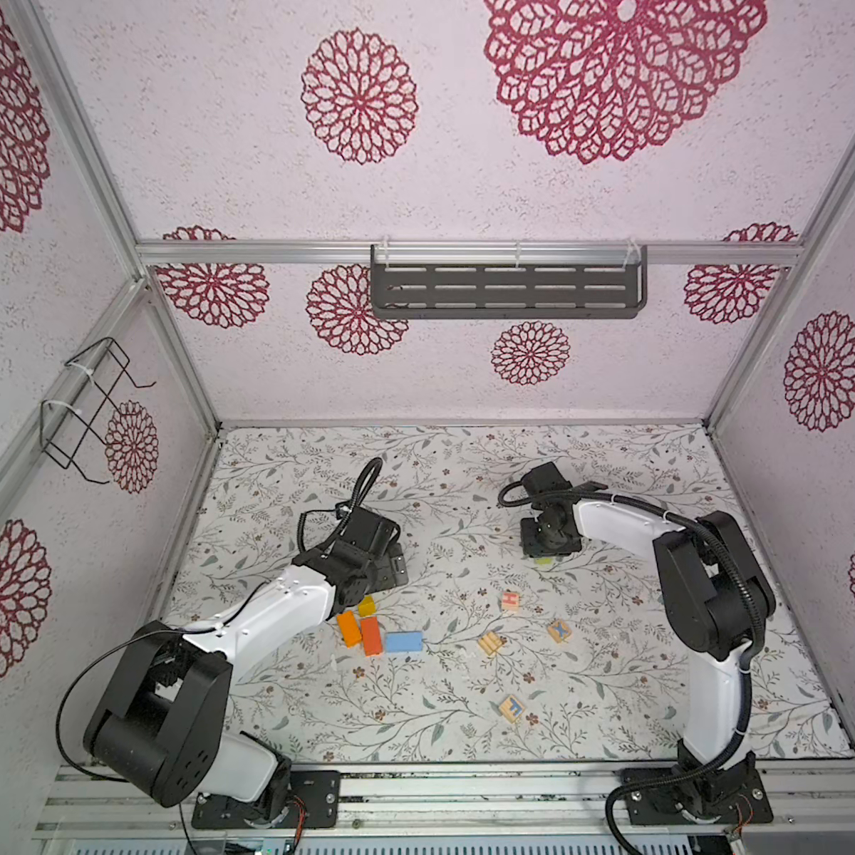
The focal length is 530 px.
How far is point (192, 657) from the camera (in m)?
0.472
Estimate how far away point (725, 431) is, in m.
1.264
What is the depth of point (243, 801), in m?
0.619
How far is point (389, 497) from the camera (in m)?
1.108
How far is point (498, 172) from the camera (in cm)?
86.3
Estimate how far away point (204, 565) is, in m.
1.009
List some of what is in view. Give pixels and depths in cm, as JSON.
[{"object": "red rectangular block", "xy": [369, 627], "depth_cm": 92.1}, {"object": "striped wooden cube block", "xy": [490, 642], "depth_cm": 89.4}, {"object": "blue picture cube block", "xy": [513, 709], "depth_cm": 82.4}]
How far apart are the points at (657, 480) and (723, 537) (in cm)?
60.6
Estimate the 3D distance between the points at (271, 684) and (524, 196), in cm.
91.1
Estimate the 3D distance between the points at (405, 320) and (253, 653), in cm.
76.0
